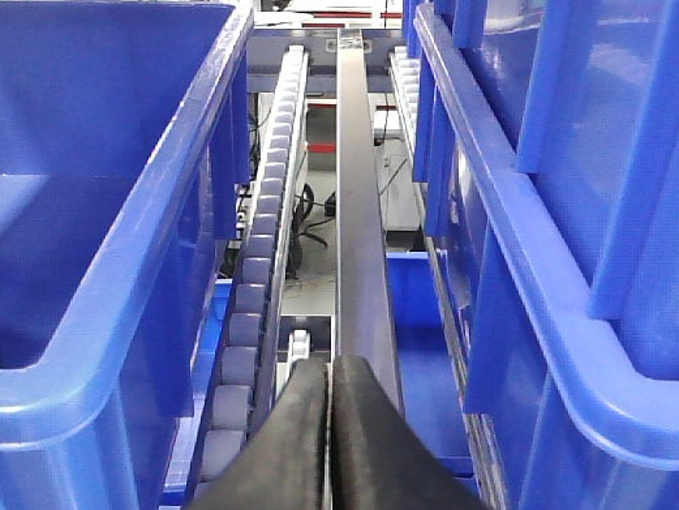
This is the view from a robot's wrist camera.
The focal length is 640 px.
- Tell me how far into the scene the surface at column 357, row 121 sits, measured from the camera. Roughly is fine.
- 29 in
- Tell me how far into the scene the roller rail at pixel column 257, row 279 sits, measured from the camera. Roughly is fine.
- 20 in
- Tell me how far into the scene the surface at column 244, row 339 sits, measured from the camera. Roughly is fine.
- 18 in
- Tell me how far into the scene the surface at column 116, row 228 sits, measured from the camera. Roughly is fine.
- 10 in
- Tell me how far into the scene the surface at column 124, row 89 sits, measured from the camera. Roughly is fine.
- 23 in
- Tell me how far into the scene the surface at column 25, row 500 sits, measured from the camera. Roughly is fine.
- 8 in
